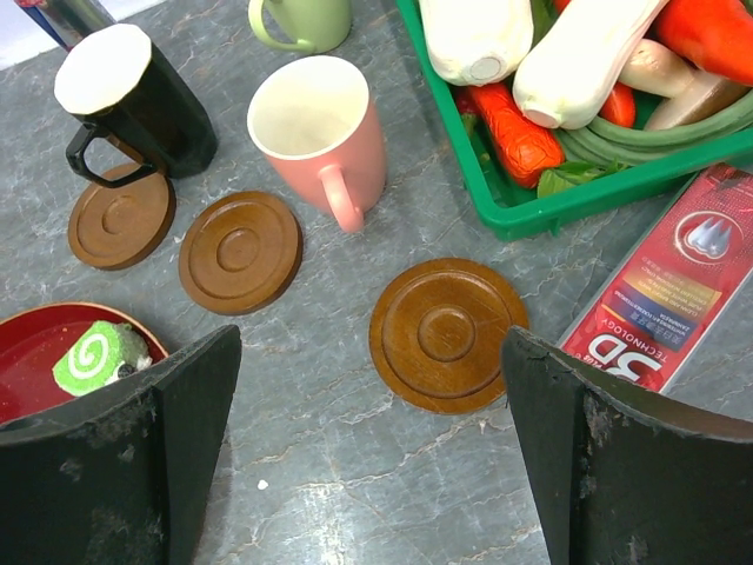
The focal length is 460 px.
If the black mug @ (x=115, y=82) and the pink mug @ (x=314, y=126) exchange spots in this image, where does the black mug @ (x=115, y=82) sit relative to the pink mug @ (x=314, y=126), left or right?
Right
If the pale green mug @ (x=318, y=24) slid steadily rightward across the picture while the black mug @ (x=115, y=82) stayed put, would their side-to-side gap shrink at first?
No
